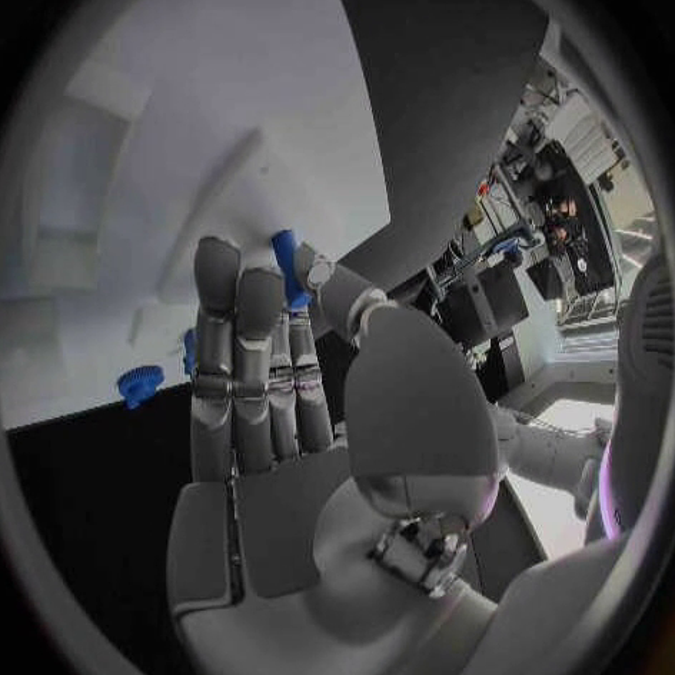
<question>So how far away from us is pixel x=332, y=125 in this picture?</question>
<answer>Around 7.3 centimetres.</answer>
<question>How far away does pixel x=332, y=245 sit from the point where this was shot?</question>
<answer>Around 17.7 centimetres.</answer>
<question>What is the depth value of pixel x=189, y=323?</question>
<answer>Around 14.4 centimetres.</answer>
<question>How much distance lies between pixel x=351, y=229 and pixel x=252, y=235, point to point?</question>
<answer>Around 9.6 centimetres.</answer>
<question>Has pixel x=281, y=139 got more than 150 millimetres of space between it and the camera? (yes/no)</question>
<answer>No.</answer>
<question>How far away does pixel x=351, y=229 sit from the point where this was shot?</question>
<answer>Around 17.1 centimetres.</answer>
